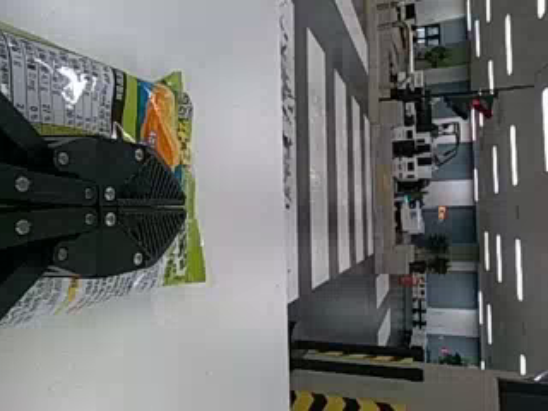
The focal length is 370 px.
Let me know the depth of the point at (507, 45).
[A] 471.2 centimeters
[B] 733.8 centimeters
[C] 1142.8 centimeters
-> B
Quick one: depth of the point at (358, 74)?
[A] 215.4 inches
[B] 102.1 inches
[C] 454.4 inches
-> A
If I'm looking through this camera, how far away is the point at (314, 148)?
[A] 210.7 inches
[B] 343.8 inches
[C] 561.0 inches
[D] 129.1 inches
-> D
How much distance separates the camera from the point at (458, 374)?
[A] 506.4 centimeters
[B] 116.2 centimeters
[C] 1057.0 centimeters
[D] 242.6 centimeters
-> D
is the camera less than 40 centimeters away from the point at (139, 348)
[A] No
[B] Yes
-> B
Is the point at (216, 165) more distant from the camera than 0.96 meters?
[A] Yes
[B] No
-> B
